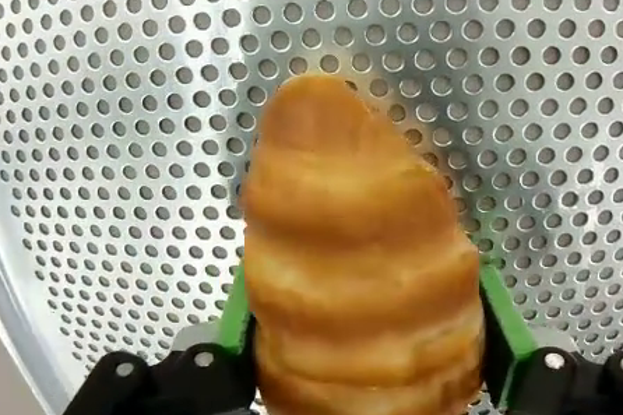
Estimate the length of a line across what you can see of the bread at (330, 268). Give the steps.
Real size ~ 5.5 cm
Edge pixels: (244, 275), (478, 258)
Apparent size = sqrt((478 - 244)**2 + (275 - 258)**2) = 235 px
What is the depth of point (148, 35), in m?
0.127
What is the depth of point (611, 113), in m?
0.127
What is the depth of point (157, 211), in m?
0.146
